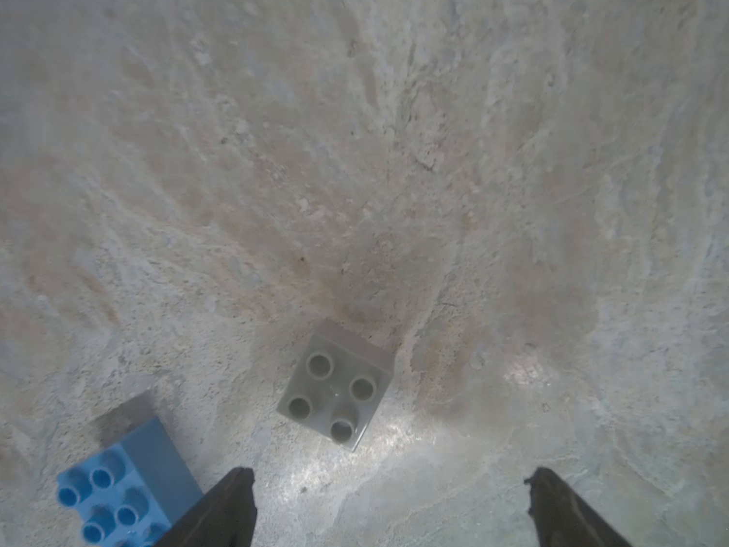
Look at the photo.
- Compute the x-y correction (gripper frame, no approach) needed to point the gripper at the blue brick.
(A) left: 99mm and up: 30mm (B) left: 99mm and down: 30mm (C) right: 99mm and down: 30mm (D) right: 99mm and up: 30mm
- (B)
- What's the along-axis gap between the gripper tips and the blue brick?
(A) 17mm (B) 35mm
- (A)
